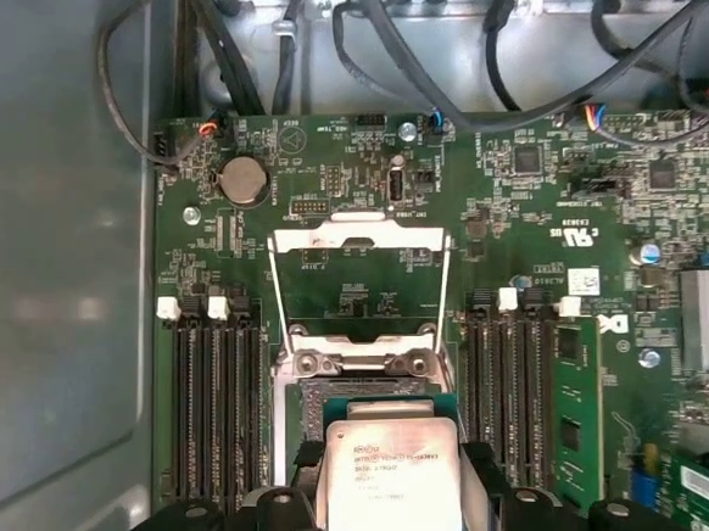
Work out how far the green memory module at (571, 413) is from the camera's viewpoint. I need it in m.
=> 0.181
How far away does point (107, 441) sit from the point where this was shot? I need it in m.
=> 0.176
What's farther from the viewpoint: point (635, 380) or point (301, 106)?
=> point (301, 106)
